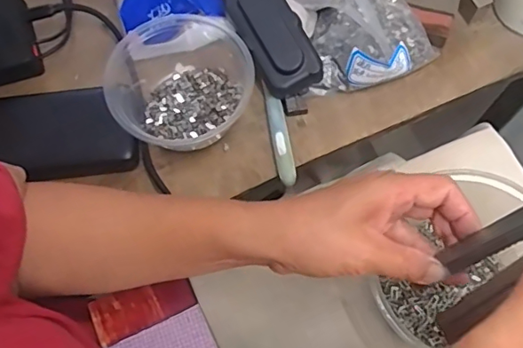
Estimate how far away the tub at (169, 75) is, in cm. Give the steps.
Endpoints: (102, 83), (254, 82)
Actual size ≈ 12.6 cm
Apparent size = √((254 − 102)² + (83 − 82)²) = 152 px
Focal length ≈ 520 px
Distance = focal length × actual size / apparent size = 520 × 12.6 / 152 = 43.1 cm
